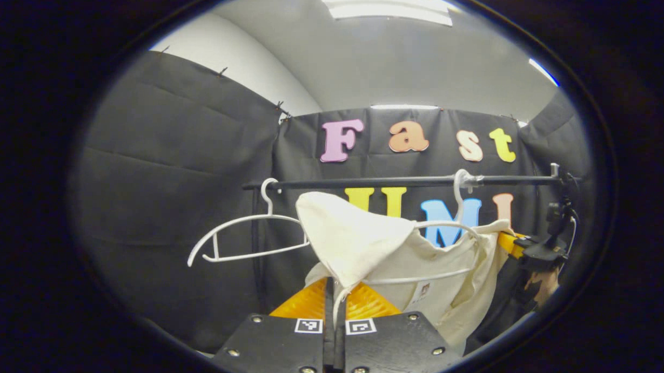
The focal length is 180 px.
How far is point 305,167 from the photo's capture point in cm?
106.1

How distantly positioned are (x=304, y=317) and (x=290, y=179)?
3.340 ft

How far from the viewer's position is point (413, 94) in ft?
6.122

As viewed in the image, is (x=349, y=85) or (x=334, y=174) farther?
(x=349, y=85)

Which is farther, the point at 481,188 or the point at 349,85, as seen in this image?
the point at 349,85

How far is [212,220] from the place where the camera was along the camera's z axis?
0.684 metres

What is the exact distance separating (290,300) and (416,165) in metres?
0.924

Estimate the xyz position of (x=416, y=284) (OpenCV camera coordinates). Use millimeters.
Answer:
(104, 138, 163)

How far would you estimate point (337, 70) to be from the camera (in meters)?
1.751

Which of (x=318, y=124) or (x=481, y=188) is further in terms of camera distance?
(x=318, y=124)

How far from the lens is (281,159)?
110.9 centimetres

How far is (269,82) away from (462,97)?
2.430m

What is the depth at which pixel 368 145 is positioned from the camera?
97.9cm

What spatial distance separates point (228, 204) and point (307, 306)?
0.884m

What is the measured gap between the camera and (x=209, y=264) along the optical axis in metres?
0.611

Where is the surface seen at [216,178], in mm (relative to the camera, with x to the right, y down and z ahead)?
(-594, -51, 745)

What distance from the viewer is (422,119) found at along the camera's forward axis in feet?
2.979
